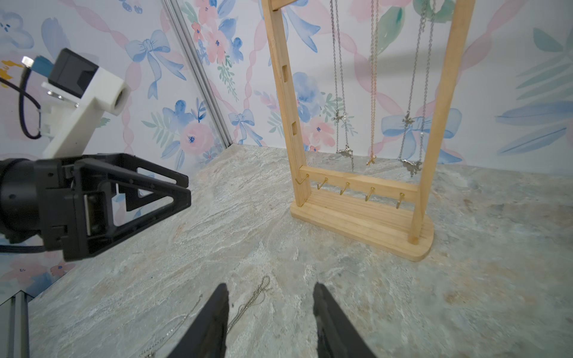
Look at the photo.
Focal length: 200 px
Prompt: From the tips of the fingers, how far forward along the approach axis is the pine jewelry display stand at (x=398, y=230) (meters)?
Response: 0.205

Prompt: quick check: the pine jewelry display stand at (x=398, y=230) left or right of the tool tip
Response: right

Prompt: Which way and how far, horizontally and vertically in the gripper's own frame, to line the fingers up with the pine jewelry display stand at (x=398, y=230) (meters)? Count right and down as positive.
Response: (0.208, 0.134)

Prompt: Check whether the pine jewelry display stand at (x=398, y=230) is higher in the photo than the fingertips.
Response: yes

